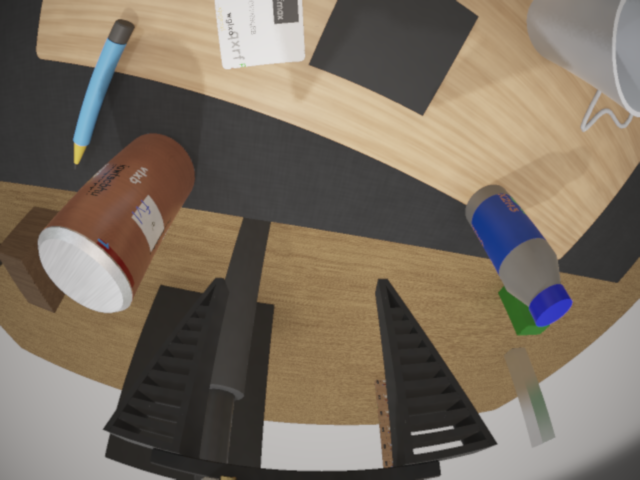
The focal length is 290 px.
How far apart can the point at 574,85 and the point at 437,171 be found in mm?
153

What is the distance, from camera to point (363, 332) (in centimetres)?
192.9

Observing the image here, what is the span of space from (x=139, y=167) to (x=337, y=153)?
13.7 cm

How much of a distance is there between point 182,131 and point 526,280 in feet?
0.871

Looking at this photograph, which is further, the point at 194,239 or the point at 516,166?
the point at 194,239

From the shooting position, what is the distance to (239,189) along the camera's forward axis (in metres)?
0.227

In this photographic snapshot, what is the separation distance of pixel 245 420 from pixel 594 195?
143.9 cm

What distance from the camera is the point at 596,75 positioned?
0.088m

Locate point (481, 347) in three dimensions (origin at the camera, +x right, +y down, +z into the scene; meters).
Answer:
(1.461, 0.972, 2.238)

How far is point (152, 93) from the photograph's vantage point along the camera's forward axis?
0.554 feet

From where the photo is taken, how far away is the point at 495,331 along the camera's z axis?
2060 millimetres

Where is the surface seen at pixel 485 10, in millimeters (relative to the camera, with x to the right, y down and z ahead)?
(110, -153, 129)

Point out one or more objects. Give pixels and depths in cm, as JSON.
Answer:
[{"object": "card", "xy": [260, 32], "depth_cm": 14.7}, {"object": "marker", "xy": [100, 84], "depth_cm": 14.4}, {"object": "tile", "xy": [394, 46], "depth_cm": 14.9}, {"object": "can", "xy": [117, 223], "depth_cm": 12.3}, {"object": "cup", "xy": [578, 54], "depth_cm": 9.3}, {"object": "bottle", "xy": [518, 253], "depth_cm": 16.8}]

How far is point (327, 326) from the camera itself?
73.47 inches

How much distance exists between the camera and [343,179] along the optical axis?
223 mm

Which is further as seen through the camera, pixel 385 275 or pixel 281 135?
pixel 385 275

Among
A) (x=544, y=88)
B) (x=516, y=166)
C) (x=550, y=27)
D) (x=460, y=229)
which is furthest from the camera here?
(x=460, y=229)

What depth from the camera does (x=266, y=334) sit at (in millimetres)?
1531
